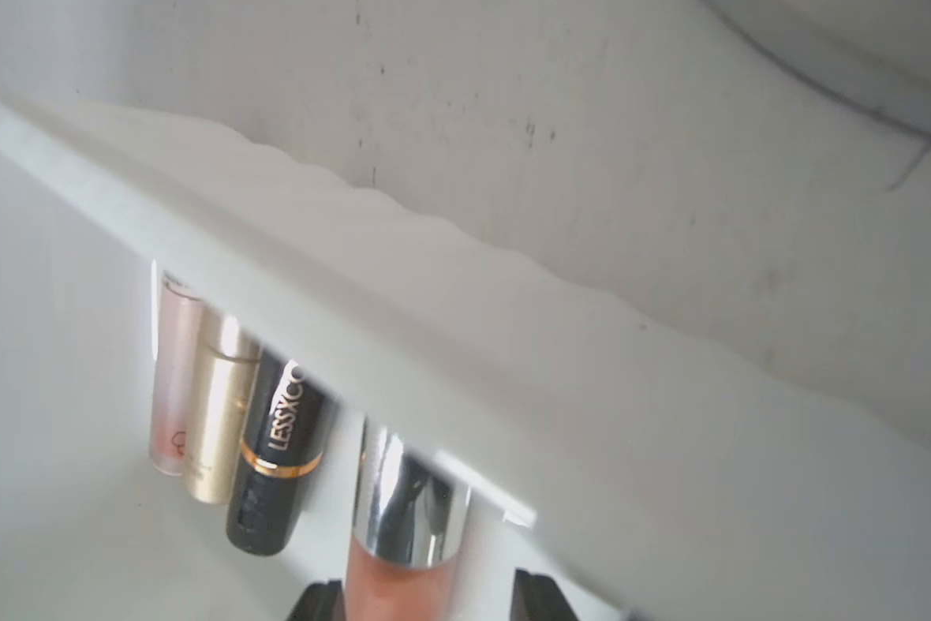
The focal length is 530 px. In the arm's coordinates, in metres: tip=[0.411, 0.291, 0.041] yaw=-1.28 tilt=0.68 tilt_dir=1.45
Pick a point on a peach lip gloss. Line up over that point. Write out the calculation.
Peach lip gloss: at (387, 614)
Where the gripper would land: (463, 556)
Offset right in the image ≈ -0.012 m
Offset up in the image ≈ -0.013 m
Image right, in the arm's axes = (cos(yaw), sin(yaw)) = (cos(-1.28), sin(-1.28)) = (0.287, -0.958)
Image up, in the arm's axes = (-sin(yaw), cos(yaw)) = (0.958, 0.287)
Move = offset right × image right + offset up × image up = -0.012 × (0.287, -0.958) + (-0.013) × (0.958, 0.287) = (-0.016, 0.008) m
Target = tip + move = (0.411, 0.291) + (-0.016, 0.008) = (0.395, 0.299) m
Length of the move = √((-0.016)² + 0.008²) = 0.018 m
Lined up before the move (within 0.02 m)? 0.018 < 0.02, so yes
